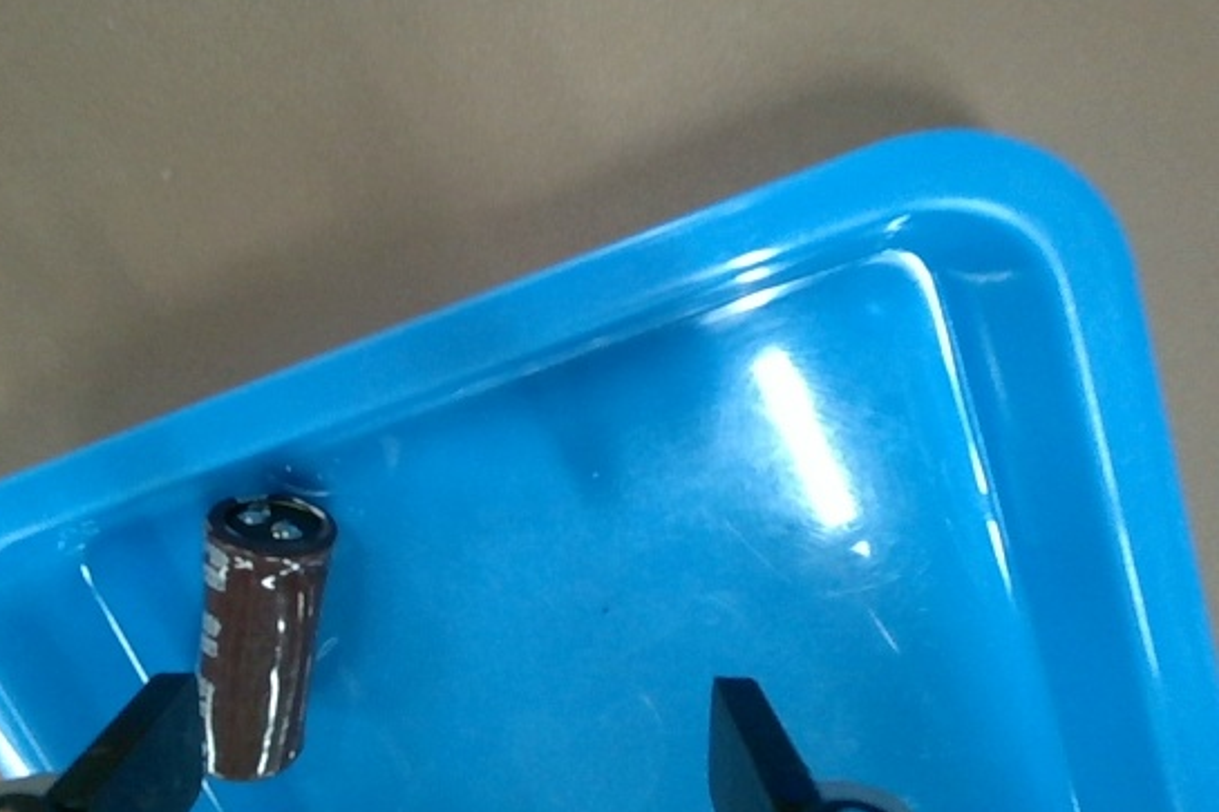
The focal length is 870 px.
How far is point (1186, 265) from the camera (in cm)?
18.1
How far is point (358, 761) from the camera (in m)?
0.230
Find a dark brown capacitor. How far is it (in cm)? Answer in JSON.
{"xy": [267, 544], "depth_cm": 18.8}
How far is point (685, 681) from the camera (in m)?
0.215
